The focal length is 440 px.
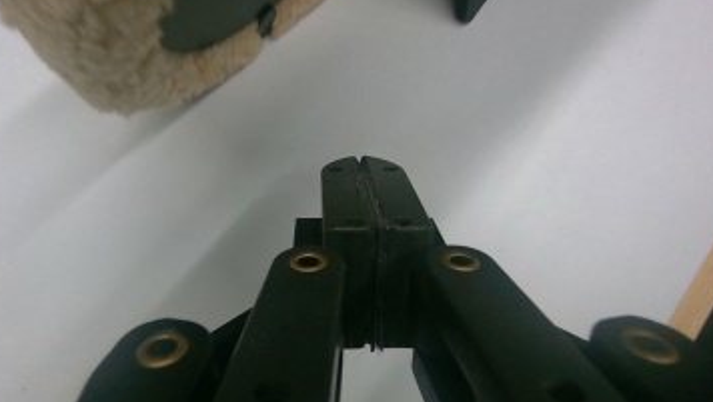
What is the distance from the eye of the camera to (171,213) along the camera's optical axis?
0.454ft

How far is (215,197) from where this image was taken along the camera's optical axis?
0.467 feet

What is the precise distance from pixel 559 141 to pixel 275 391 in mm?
154

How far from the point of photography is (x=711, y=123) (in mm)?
185

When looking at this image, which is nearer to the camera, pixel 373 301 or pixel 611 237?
pixel 373 301

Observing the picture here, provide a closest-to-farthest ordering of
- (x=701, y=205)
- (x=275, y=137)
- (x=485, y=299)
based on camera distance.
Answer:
(x=485, y=299) < (x=275, y=137) < (x=701, y=205)

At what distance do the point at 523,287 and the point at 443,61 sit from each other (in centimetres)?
8.9

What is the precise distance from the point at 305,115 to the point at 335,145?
0.051 feet

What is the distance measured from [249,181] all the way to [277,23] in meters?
0.059

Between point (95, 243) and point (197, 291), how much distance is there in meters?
0.036

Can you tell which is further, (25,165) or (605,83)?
(605,83)

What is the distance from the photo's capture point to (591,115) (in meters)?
0.176

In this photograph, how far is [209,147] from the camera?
147 mm

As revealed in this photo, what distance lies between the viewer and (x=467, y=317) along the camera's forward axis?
6.4 centimetres

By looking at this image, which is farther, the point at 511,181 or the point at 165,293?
the point at 511,181

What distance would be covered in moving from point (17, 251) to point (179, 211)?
0.050 meters

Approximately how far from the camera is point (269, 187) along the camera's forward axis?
146mm

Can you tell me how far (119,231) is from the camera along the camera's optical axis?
5.27 inches

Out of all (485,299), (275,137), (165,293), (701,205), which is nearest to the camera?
(485,299)

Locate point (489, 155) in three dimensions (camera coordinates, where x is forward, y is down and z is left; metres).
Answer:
(0.164, -0.017, -0.049)

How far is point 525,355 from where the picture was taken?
58 mm

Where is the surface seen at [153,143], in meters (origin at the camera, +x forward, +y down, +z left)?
(0.144, -0.020, 0.069)

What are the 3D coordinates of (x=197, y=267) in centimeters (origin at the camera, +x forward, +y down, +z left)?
(13.5, 2.1, 5.1)
